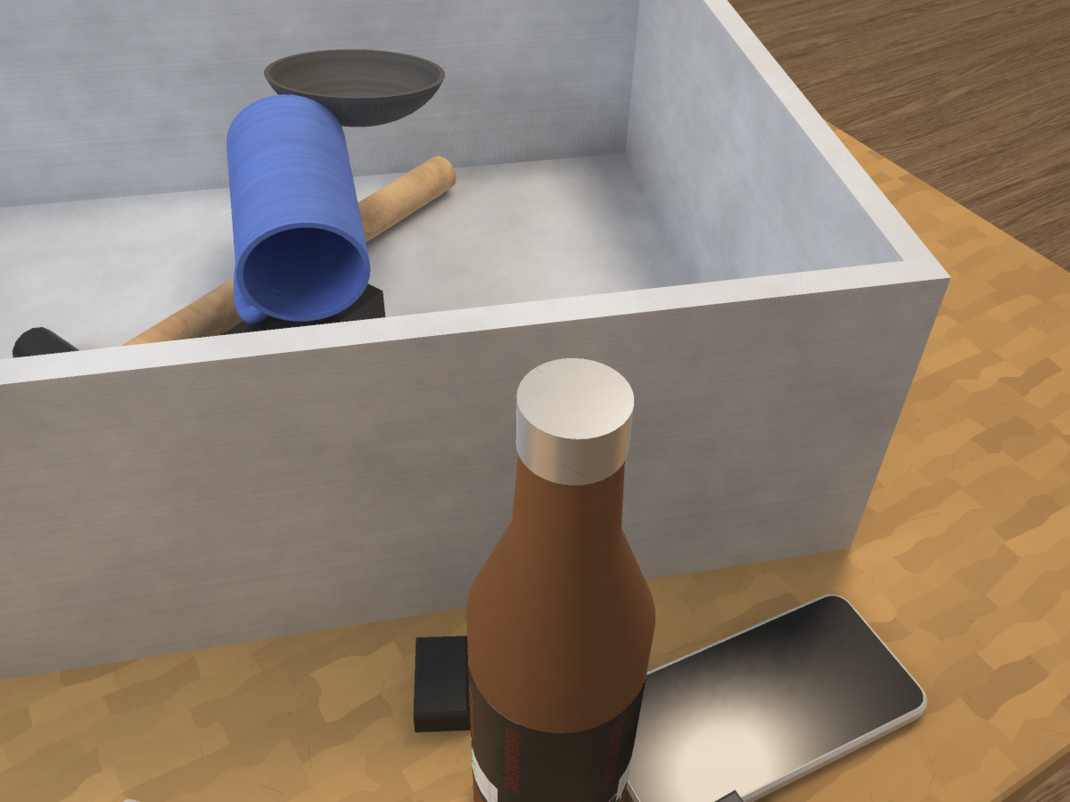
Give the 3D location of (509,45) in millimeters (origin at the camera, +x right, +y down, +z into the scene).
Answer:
(-17, -245, 716)

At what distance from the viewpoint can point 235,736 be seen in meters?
0.444

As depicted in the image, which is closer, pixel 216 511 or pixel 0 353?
pixel 216 511

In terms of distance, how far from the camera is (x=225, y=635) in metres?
0.472

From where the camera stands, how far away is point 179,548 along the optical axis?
42.6 centimetres

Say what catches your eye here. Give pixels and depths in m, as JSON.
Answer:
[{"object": "block", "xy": [441, 684], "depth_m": 0.447}, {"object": "bottle", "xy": [561, 602], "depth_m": 0.295}]

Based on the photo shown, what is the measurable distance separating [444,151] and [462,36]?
3.48 inches

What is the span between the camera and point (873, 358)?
0.432 m

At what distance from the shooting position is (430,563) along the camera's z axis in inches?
18.35

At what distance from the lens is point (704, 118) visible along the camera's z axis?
24.29 inches

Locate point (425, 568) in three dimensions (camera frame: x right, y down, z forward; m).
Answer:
(-0.049, 0.075, 0.468)

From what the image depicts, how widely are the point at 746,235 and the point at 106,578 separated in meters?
0.367

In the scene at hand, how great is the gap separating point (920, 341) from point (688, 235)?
0.262 metres

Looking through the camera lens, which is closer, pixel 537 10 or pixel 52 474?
pixel 52 474

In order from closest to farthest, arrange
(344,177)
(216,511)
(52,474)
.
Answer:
(52,474) → (216,511) → (344,177)

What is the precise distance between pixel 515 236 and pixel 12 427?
15.90 inches

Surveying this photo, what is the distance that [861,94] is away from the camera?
2172 millimetres

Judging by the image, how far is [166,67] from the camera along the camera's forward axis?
679mm
